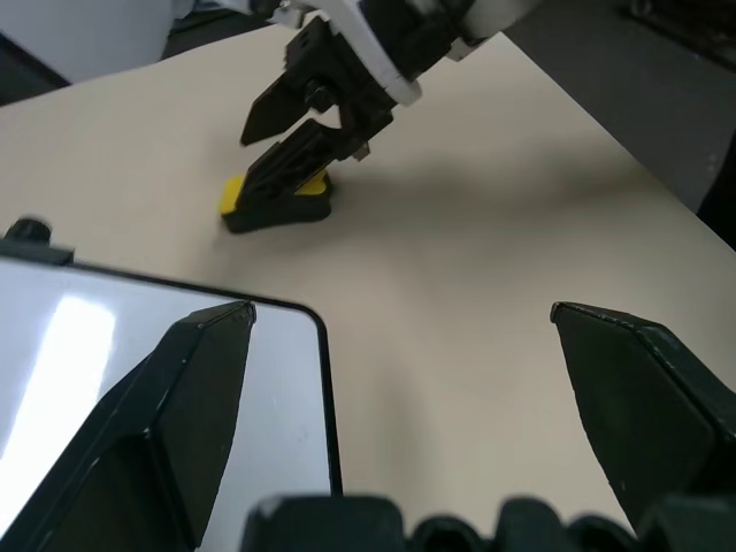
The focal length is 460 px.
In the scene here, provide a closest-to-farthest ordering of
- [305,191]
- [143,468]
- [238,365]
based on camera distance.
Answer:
[143,468]
[238,365]
[305,191]

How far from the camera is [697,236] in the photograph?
0.248m

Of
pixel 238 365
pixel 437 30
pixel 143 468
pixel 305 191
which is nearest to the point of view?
pixel 143 468

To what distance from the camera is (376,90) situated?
23.4 centimetres

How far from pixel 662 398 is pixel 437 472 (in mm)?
132

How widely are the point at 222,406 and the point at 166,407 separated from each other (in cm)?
2.1

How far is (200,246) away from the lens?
0.291 m

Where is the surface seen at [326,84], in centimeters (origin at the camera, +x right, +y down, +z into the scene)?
(-2.2, -10.1, 23.5)

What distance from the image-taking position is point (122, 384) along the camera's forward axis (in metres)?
0.064

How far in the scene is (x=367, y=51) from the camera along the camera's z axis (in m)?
0.210

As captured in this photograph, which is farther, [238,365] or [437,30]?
[437,30]

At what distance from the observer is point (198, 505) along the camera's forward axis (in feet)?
0.227

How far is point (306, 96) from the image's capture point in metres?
0.242

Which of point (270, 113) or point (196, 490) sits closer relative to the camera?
point (196, 490)

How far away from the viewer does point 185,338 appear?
72 mm

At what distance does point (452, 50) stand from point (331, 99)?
0.068 meters

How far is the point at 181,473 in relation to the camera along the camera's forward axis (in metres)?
0.064

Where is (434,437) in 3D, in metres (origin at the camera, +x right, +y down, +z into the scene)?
(0.028, 0.068, 0.192)

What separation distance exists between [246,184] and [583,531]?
0.255m

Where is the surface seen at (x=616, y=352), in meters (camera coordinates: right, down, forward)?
(0.043, 0.013, 0.079)

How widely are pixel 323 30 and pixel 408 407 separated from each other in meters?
0.186

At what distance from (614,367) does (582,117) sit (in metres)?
0.297

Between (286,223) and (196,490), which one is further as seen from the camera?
(286,223)
